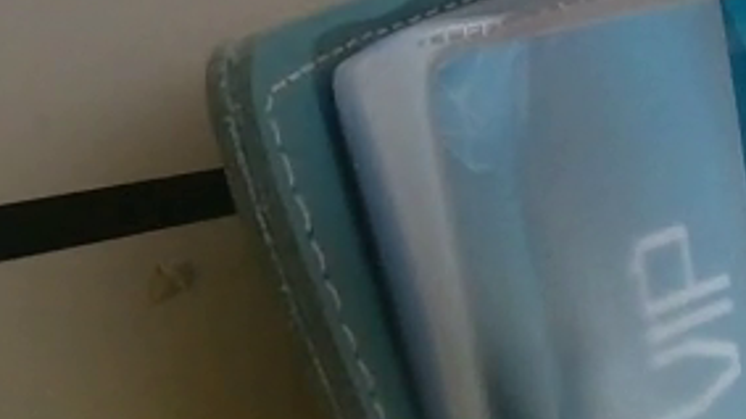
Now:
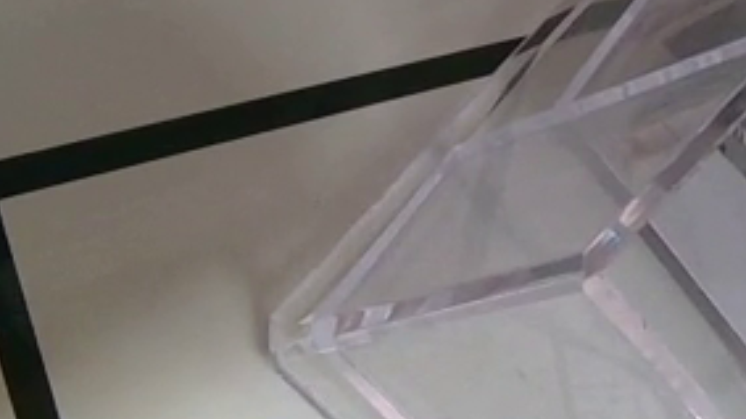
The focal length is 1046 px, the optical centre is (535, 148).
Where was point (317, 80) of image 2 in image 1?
out of view
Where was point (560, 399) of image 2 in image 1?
out of view
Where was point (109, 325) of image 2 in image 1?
out of view
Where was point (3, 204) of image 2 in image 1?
out of view
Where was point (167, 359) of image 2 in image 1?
out of view
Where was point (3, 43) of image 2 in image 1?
out of view
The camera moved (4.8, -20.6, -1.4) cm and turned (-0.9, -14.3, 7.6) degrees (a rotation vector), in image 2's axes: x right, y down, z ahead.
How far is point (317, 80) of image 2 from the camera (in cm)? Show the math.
In image 1: out of view, so can't triangulate
Depth ≈ 12.6 cm
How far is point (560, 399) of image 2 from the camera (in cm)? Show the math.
In image 1: out of view, so can't triangulate
Depth ≈ 14.4 cm
